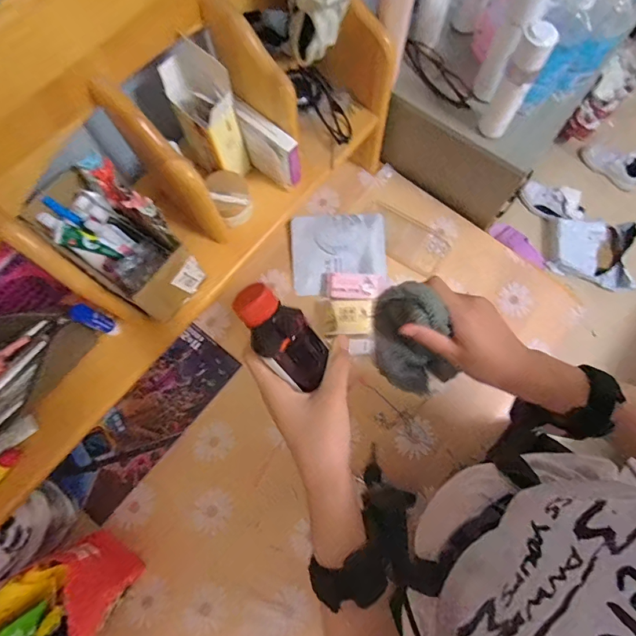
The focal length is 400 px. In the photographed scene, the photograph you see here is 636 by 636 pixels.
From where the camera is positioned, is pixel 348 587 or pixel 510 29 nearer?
pixel 348 587

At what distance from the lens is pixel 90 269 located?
0.481m

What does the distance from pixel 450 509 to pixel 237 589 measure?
32.5 cm

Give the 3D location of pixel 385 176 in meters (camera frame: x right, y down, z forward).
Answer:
(0.123, -0.253, 0.721)

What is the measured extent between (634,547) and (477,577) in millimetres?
125

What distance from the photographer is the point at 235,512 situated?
576 millimetres

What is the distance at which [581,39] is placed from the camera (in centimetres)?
48.5

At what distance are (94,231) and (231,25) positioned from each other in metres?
0.261

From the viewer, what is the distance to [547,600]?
0.765ft

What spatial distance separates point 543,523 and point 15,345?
1.791 feet

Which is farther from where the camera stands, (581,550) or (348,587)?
(348,587)

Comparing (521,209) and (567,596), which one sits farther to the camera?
(521,209)

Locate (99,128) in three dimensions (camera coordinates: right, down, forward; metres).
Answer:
(-0.243, -0.211, 0.463)

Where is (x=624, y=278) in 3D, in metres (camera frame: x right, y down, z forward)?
(1.022, -0.132, 1.299)

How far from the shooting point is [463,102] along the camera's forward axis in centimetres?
57.4

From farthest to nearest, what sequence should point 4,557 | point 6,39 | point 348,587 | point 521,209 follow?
1. point 521,209
2. point 4,557
3. point 6,39
4. point 348,587

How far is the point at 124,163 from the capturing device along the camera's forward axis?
0.492 meters

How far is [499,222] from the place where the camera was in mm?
1422

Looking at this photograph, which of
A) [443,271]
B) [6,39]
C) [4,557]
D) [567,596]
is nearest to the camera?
[567,596]

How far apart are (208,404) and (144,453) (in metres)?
0.112

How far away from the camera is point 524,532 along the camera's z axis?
0.289m

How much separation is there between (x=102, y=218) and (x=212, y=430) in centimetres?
32.4

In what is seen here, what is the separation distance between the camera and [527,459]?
0.441 meters
